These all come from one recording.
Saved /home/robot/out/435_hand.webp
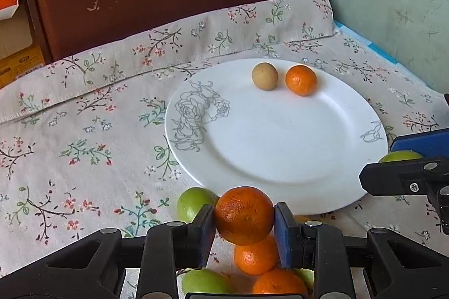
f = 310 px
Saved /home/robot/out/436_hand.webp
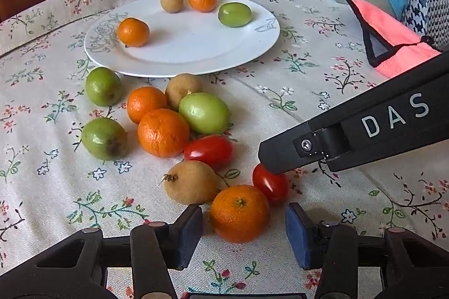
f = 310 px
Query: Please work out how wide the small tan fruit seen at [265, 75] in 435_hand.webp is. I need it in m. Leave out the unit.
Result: 0.027
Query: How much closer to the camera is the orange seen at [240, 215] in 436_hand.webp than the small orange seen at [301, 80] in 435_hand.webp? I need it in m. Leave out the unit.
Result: 0.152
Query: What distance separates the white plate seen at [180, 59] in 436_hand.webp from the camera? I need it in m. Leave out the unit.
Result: 0.265
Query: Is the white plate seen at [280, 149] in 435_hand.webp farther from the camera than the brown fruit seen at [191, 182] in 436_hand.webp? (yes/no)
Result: Yes.
